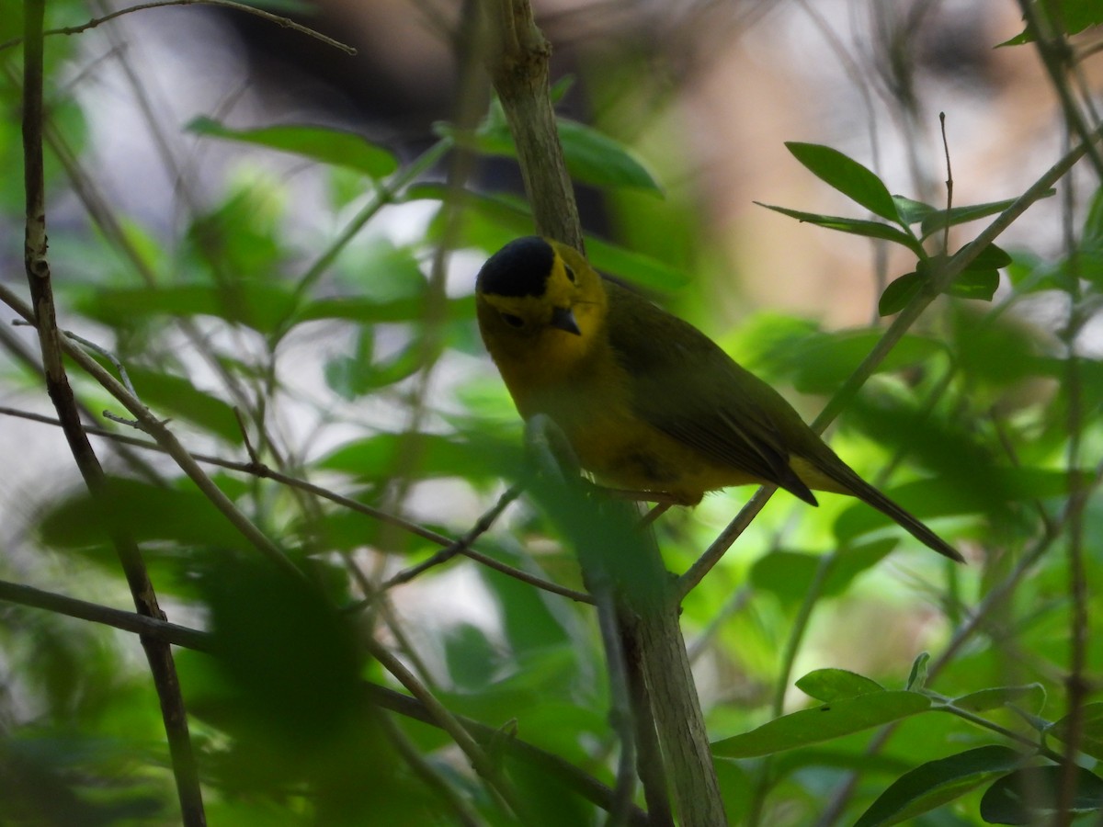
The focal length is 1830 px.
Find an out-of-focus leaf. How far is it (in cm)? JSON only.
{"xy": [517, 221], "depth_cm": 31.3}
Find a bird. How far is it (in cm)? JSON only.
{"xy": [647, 388], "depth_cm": 35.2}
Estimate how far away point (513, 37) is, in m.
0.27
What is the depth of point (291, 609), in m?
0.17
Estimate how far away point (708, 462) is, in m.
0.37
